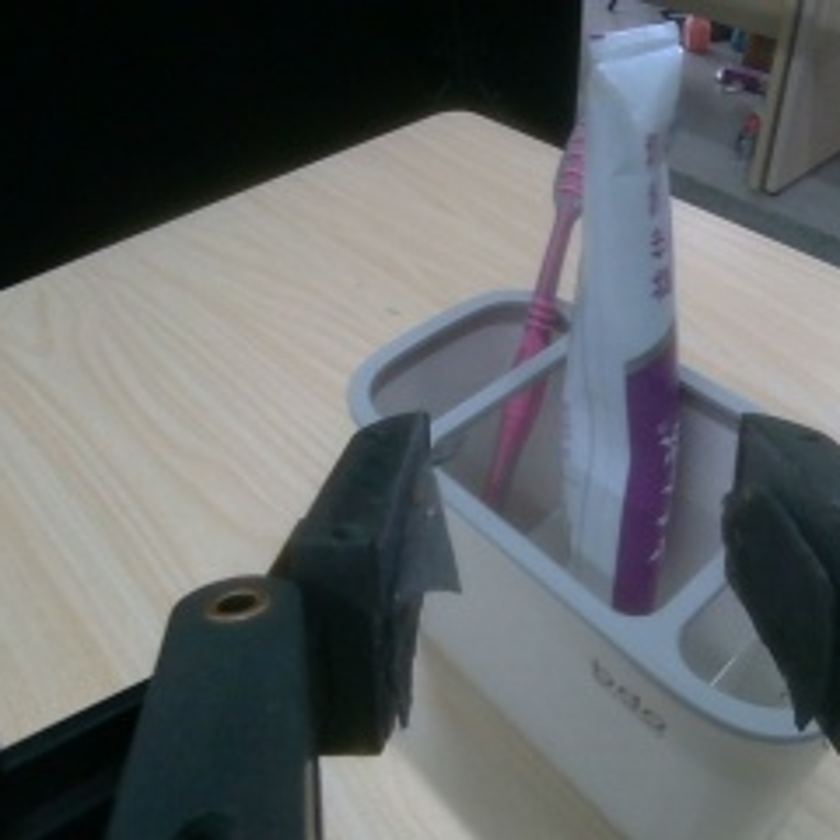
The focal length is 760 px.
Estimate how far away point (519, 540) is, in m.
0.174
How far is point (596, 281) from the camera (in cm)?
18.2
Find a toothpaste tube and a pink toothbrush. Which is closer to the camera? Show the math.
Toothpaste tube: pixel (621, 369), depth ≈ 19.4 cm
Pink toothbrush: pixel (523, 411), depth ≈ 22.2 cm
Depths: 19.4 < 22.2
Answer: toothpaste tube
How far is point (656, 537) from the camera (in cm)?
22.3
